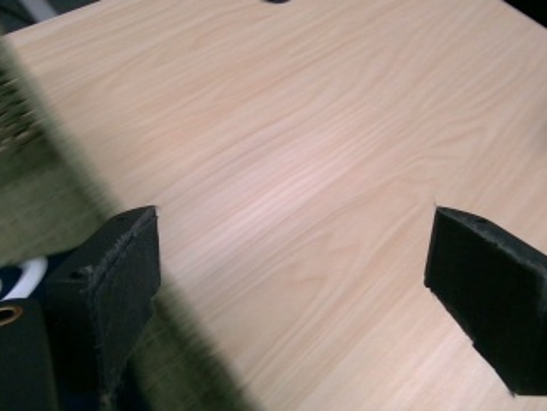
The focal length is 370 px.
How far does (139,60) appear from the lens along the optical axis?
13.80 inches

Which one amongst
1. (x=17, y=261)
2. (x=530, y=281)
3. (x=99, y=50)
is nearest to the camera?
(x=530, y=281)

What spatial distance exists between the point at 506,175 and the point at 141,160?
336 mm

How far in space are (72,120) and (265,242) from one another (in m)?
0.194

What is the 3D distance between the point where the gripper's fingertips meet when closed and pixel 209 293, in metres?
0.167

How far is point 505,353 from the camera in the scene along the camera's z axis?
75 mm

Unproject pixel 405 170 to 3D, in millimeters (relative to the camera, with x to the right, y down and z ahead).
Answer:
(120, -32, 341)

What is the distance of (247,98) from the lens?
13.75 inches

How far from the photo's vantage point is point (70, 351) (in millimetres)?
64

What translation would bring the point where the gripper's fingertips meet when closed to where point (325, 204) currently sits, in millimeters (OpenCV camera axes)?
(37, -8, 196)

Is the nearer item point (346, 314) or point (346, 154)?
point (346, 314)

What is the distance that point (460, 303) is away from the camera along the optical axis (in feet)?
0.290

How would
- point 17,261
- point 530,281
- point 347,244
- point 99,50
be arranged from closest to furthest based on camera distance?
point 530,281 < point 17,261 < point 347,244 < point 99,50

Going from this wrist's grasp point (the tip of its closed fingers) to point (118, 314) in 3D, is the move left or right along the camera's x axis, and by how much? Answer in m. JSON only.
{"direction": "left", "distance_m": 0.036}

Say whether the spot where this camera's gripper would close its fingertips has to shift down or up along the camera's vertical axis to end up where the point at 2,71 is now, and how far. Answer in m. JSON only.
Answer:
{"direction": "up", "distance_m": 0.095}

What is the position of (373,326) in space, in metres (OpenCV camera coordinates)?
(0.072, 0.088, 0.271)

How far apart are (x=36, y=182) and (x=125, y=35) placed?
18.1 centimetres

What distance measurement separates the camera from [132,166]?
0.978ft

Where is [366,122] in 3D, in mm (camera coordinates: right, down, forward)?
(89, -80, 360)

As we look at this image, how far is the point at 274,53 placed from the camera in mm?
382

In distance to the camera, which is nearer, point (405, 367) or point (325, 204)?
point (405, 367)

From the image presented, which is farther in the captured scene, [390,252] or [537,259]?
[390,252]

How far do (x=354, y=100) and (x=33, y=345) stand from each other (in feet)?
1.181

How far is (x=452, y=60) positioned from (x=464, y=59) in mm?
16

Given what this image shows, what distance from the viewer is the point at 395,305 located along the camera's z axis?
0.281 m

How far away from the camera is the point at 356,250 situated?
29.6 cm
